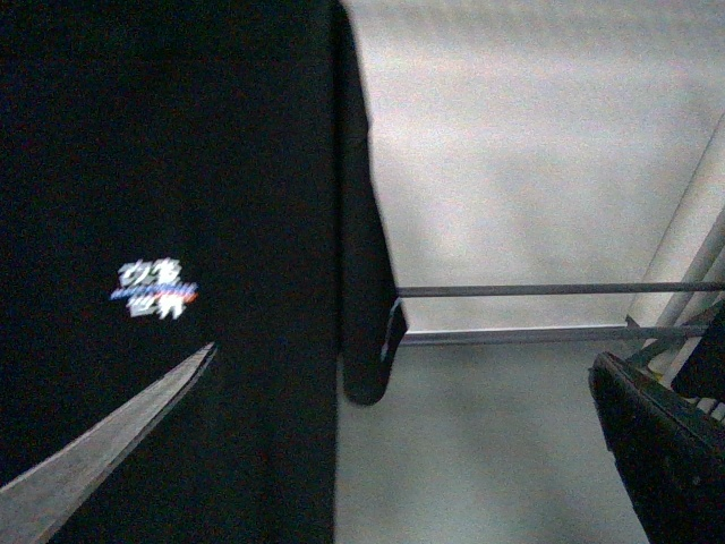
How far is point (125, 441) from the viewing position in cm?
6.9

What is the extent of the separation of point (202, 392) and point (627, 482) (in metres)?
0.086

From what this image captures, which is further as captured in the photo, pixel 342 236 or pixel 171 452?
pixel 342 236

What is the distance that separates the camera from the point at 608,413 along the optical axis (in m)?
0.093

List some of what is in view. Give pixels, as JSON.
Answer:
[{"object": "black tee", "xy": [170, 136]}]

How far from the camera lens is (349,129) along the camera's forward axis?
0.312 meters

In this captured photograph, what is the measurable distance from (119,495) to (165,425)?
0.013 meters

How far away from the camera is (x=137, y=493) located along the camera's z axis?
73 millimetres

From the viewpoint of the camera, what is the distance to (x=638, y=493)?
8.4 centimetres

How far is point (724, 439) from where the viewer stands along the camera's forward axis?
7.2cm

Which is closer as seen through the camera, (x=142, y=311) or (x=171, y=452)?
(x=171, y=452)

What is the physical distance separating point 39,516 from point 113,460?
11 millimetres

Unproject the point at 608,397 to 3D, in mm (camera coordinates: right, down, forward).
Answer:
(51, 25, 93)

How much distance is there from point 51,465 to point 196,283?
29.9 cm

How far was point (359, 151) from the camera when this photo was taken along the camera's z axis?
317mm

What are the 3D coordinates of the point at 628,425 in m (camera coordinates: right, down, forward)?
(0.051, 0.028, 0.086)

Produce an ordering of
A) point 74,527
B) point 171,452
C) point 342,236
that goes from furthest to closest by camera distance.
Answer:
point 342,236 → point 171,452 → point 74,527

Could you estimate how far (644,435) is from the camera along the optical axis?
0.082 metres
